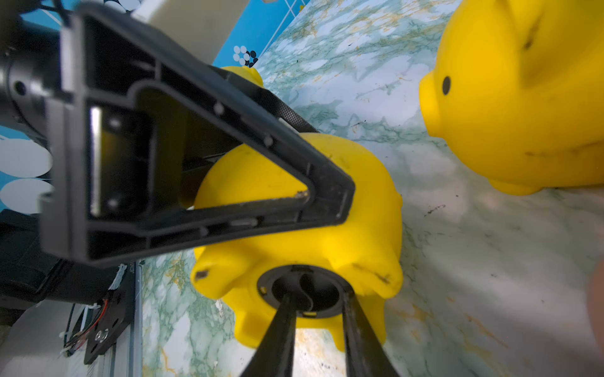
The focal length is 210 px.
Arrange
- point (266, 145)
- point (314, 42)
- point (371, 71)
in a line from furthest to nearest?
point (314, 42) → point (371, 71) → point (266, 145)

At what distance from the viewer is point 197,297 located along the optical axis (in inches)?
8.58

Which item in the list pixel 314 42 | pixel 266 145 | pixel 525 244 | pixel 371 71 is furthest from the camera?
pixel 314 42

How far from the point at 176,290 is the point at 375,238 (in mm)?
259

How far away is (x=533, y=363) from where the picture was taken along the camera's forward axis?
93mm

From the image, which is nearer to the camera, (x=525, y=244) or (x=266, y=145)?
(x=266, y=145)

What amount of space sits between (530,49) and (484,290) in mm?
107

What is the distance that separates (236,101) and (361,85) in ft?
0.756

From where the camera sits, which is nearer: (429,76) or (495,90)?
(495,90)

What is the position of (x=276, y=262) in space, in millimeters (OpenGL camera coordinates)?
(-15, -30, -86)

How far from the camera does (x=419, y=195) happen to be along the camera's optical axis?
0.156m

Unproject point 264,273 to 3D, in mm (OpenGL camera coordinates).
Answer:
(-21, -35, -88)

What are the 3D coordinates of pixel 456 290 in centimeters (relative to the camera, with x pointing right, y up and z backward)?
(8.0, -5.6, -11.9)

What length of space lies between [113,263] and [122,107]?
0.048m

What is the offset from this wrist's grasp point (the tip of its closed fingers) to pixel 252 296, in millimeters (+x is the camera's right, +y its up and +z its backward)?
(-28, 3, 0)

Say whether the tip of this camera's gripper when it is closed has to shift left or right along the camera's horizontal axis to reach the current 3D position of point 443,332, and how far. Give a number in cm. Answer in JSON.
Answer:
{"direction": "right", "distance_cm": 6.9}

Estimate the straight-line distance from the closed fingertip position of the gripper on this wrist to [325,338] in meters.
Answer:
0.064

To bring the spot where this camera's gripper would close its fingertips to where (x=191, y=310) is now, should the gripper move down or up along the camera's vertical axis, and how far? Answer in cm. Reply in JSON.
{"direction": "down", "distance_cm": 6.9}

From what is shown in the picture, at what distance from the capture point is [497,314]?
0.106 meters

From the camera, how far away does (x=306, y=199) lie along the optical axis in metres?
0.074

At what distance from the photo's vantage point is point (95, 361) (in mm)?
255

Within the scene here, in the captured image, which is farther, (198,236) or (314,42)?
(314,42)

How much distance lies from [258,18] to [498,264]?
68.7cm

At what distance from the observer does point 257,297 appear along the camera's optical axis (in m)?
0.096

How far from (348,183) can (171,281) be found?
0.927 ft

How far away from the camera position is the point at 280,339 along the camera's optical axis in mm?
68

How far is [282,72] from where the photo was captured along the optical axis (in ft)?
1.342
